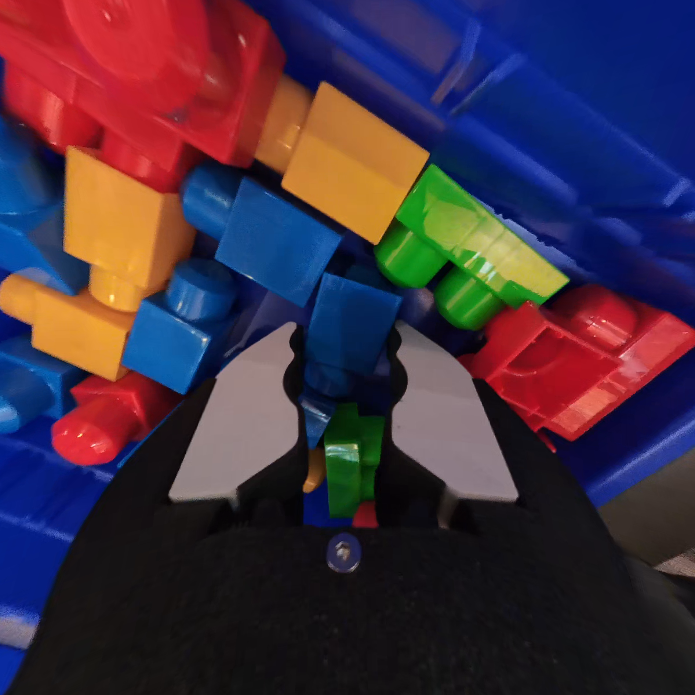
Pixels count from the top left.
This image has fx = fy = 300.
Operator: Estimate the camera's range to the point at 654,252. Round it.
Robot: 8 centimeters
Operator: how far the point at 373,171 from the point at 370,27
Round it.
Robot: 3 centimeters
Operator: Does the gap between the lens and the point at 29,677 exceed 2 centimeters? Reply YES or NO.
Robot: YES
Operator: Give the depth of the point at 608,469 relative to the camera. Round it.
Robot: 13 centimeters
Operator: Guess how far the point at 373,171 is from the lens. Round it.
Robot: 9 centimeters
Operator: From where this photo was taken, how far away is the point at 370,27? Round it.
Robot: 6 centimeters
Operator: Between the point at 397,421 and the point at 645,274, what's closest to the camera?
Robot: the point at 397,421
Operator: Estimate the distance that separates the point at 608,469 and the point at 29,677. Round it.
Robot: 18 centimeters
